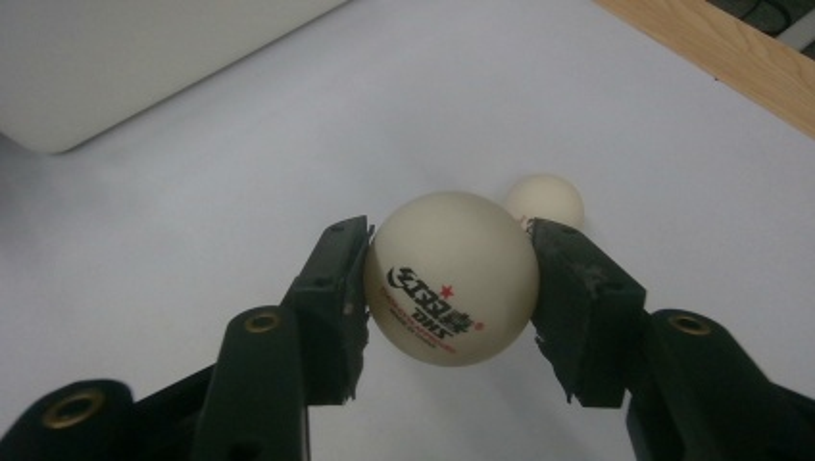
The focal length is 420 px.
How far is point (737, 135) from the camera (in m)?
0.258
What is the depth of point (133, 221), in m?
0.233
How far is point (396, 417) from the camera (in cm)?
19.0
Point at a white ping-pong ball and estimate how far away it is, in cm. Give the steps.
Pixel: (544, 196)
Edge pixels: (506, 201), (581, 201)
Span in the image = 581 - 506 = 75 px
Physical span: about 3.5 cm
Depth = focal length * physical span / span in the image = 420 * 3.5 / 75 = 19.6 cm
